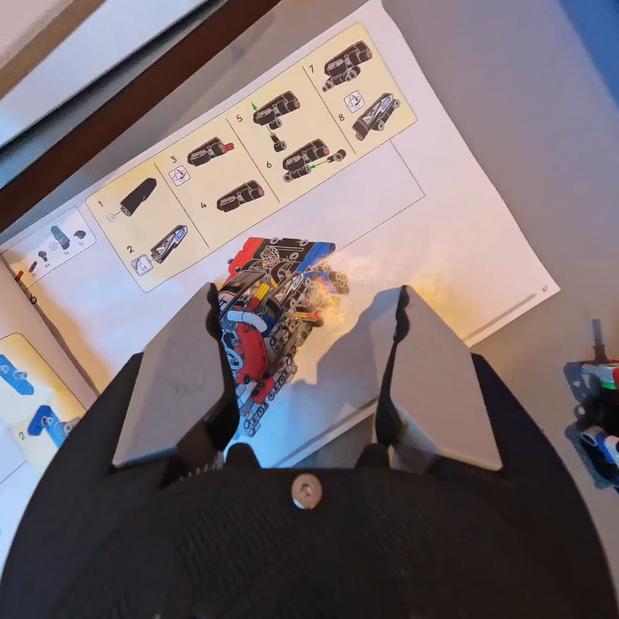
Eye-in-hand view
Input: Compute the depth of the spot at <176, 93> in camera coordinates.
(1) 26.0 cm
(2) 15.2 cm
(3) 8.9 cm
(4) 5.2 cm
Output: (2)
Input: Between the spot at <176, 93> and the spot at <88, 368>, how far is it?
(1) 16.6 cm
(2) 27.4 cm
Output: (1)
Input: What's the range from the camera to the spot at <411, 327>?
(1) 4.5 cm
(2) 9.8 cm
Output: (2)
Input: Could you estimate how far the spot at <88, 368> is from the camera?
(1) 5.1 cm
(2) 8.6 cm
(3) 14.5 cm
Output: (3)
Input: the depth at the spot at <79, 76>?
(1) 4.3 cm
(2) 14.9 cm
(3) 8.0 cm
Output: (2)
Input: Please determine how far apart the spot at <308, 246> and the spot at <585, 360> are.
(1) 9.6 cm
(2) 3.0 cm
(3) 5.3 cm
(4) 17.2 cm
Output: (4)
